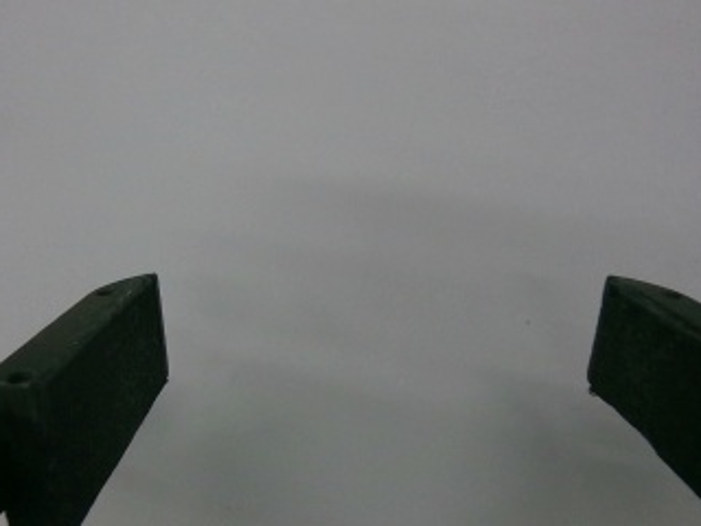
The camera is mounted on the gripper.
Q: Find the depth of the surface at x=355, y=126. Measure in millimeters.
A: around 175 millimeters
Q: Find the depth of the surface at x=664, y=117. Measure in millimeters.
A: around 180 millimeters
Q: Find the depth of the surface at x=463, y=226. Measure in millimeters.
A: around 149 millimeters
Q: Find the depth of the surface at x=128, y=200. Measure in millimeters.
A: around 152 millimeters
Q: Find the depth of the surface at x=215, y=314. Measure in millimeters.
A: around 130 millimeters
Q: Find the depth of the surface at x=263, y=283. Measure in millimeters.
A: around 136 millimeters
